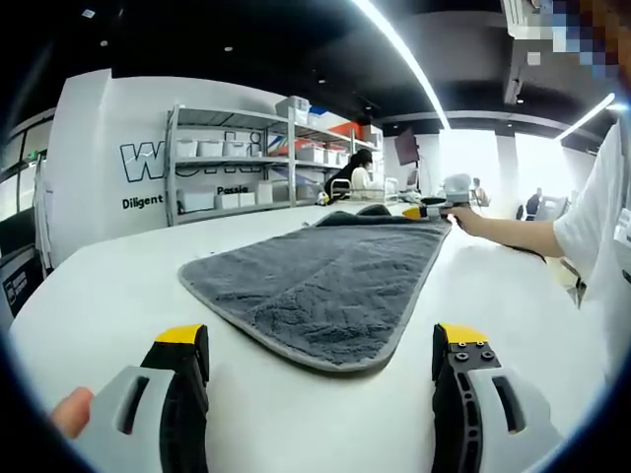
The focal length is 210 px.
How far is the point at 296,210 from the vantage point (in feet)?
3.739

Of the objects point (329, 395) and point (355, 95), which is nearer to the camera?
point (329, 395)

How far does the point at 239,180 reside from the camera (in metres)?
2.725

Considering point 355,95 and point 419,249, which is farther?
point 355,95

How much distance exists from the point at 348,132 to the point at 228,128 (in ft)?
10.247

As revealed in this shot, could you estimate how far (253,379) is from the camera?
106 mm

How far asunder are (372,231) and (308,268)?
0.271m

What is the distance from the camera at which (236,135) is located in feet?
8.371

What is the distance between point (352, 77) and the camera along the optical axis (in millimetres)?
2879

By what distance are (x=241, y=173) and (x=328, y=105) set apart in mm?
2490

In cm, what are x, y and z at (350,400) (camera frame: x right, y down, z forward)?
(1.8, 9.5, 9.1)

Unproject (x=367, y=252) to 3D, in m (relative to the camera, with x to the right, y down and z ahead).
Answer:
(0.079, 0.028, 0.334)

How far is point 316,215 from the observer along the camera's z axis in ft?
2.918

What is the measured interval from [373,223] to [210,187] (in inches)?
97.62

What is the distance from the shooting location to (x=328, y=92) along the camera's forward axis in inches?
131.08

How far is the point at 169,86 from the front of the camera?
160.4 centimetres

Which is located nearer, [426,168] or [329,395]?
[329,395]

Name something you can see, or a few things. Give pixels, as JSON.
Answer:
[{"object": "white table", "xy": [118, 296]}]
